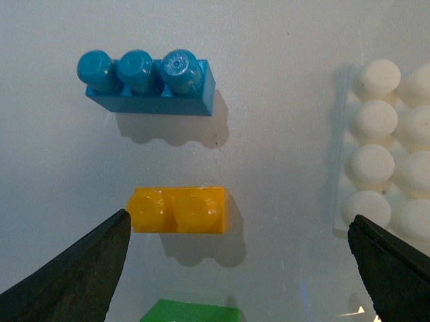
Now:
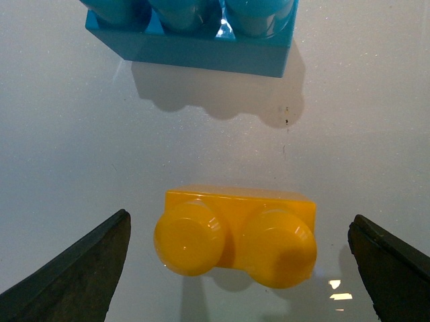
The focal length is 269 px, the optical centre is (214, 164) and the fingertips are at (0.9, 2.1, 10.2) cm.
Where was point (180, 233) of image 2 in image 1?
[139, 205]
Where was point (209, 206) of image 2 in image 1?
[160, 193]
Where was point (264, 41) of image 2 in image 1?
[188, 96]
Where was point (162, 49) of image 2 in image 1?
[133, 104]
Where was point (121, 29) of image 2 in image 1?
[107, 94]
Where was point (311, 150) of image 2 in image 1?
[235, 161]
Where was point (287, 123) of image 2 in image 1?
[218, 144]
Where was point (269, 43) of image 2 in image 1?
[192, 97]
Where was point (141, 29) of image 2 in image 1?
[118, 94]
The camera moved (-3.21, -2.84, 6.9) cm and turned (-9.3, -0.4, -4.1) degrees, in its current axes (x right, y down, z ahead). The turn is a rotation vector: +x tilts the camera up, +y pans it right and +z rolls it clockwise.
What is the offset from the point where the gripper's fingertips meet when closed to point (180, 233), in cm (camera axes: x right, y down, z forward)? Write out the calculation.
In image 1: (139, 205)
Lens distortion: small
Without the rotation = (139, 205) rotated by (9.3, 0.4, 4.1) degrees = (141, 156)
Shift in y = 156 - 233 = -77 px
Pixels from centre = 156 - 164 = -8 px
Depth = (focal length * move down - pixels from centre * move ahead) / shift = (269 * (-2.84) - (-8) * 6.9) / (-77) = (-763.96 - (-55.2)) / (-77) = -708.76 / (-77) = 9.2 cm
Right of the camera = (x - centre x) * depth / focal length = (180 - 214) * 9.2 / 269 = -1.2 cm
Down from the camera = (y - centre y) * depth / focal length = (233 - 164) * 9.2 / 269 = 2.4 cm
Offset = (right, down, depth) - fingertips = (-1.2, 2.4, 9.2) - (0.9, 2.1, 10.2) = (-2.1, 0.3, -1.0) cm
Between the fingers? maybe
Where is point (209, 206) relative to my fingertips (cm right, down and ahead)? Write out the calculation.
In image 1: (160, 193)
Lens distortion: small
Without the rotation = (160, 193) rotated by (9.3, 0.4, 4.1) degrees = (162, 145)
Shift in y = 145 - 206 = -61 px
Pixels from centre = 145 - 164 = -19 px
Depth = (focal length * move down - pixels from centre * move ahead) / shift = (269 * (-2.84) - (-19) * 6.9) / (-61) = (-763.96 - (-131.1)) / (-61) = -632.86 / (-61) = 10.4 cm
Right of the camera = (x - centre x) * depth / focal length = (209 - 214) * 10.4 / 269 = -0.2 cm
Down from the camera = (y - centre y) * depth / focal length = (206 - 164) * 10.4 / 269 = 1.6 cm
Offset = (right, down, depth) - fingertips = (-0.2, 1.6, 10.4) - (0.9, 2.1, 10.2) = (-1.1, -0.5, 0.2) cm
Between the fingers? yes
